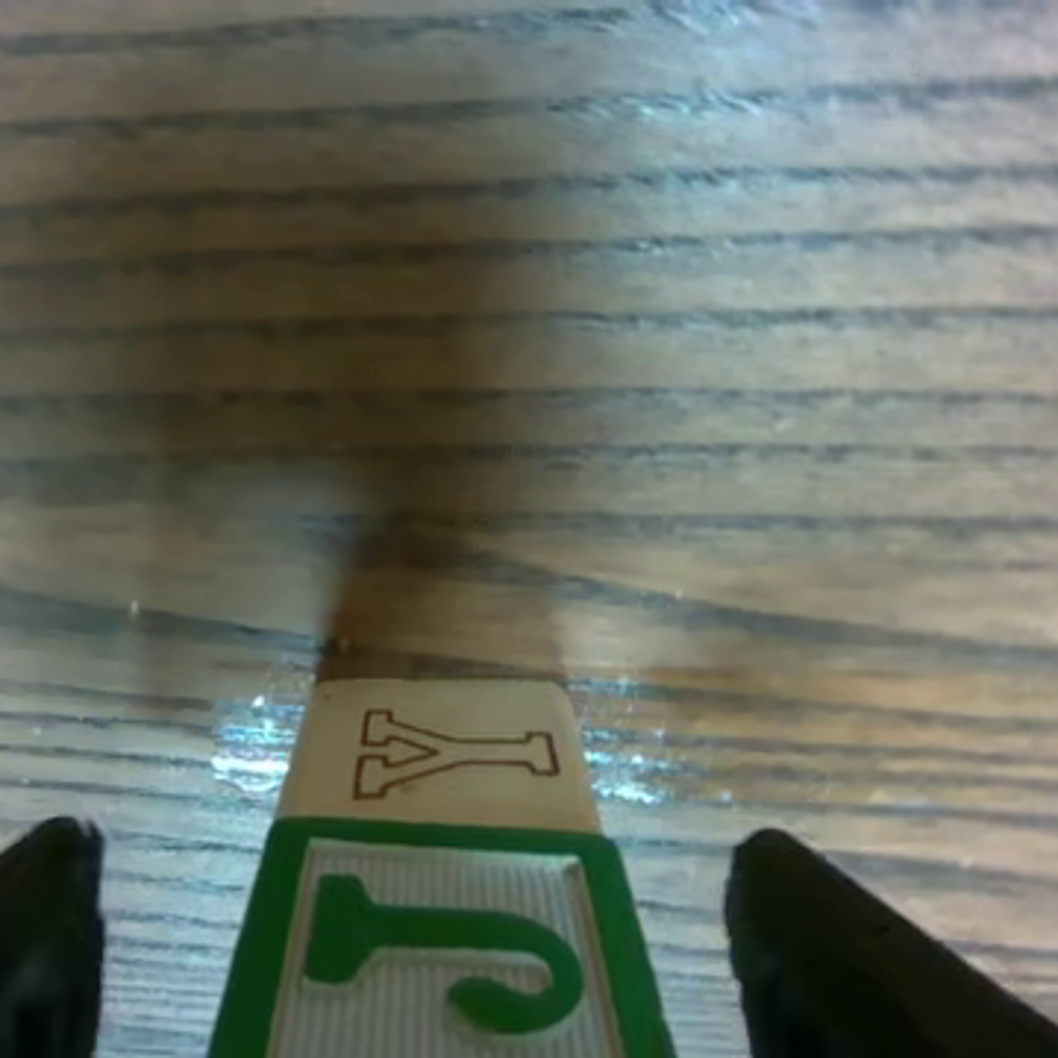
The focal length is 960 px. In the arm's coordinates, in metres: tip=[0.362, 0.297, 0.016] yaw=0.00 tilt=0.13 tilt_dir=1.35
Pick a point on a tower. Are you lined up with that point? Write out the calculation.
Tower: pixel (445, 762)
Spot straight below the gripper: (435, 763)
Error right in the image ≈ 0.001 m
Error up in the image ≈ 0.011 m
Image right, in the arm's axes = (cos(yaw), sin(yaw)) = (cos(0.00), sin(0.00)) = (1.000, 0.000)
Image up, in the arm's axes = (-sin(yaw), cos(yaw)) = (0.000, 1.000)
Move = error right × image right + error up × image up = 0.001 × (1.000, 0.000) + 0.011 × (0.000, 1.000) = (0.001, 0.011) m
Goal = tip + move = (0.362, 0.297) + (0.001, 0.011) = (0.363, 0.308) m
Length of the move = √(0.001² + 0.011²) = 0.011 m
Lined up (within 0.02 m)? 0.011 < 0.02, so yes
